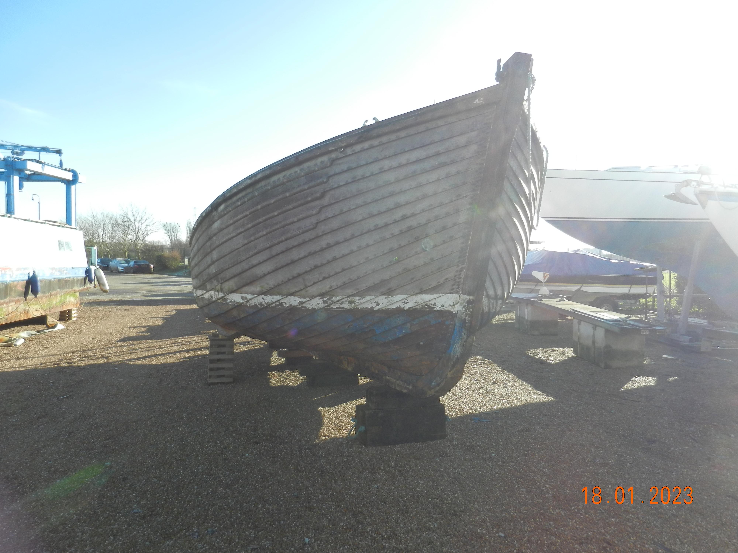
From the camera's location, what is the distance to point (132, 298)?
15.2m

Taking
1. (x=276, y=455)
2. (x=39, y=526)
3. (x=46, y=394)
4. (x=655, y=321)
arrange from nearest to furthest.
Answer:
(x=39, y=526) → (x=276, y=455) → (x=46, y=394) → (x=655, y=321)

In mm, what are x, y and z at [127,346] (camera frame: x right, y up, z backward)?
(-4103, -1190, -6836)

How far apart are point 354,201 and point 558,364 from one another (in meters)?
4.53

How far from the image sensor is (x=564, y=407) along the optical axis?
4023mm

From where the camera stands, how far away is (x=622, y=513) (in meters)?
2.29

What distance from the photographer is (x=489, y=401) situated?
4199mm

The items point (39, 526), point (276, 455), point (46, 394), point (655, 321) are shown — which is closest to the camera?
point (39, 526)

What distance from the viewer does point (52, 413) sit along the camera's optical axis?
3674mm

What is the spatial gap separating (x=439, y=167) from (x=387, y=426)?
6.43 feet

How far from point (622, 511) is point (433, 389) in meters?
1.27

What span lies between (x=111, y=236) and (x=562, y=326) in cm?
4693

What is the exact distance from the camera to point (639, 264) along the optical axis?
12.3 metres

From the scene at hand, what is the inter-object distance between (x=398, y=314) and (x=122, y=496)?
202 centimetres

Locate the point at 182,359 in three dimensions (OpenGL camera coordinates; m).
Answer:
(-2.73, -1.22, -5.89)

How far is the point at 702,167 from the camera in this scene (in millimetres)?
6875

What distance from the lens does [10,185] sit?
431 inches

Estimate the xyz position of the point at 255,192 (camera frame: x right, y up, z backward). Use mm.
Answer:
(-951, 707, -3375)

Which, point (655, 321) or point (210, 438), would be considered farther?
point (655, 321)

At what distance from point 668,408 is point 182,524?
4381 mm

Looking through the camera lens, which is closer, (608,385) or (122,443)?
(122,443)

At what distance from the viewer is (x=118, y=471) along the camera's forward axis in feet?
8.74

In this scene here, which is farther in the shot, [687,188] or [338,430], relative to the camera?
[687,188]
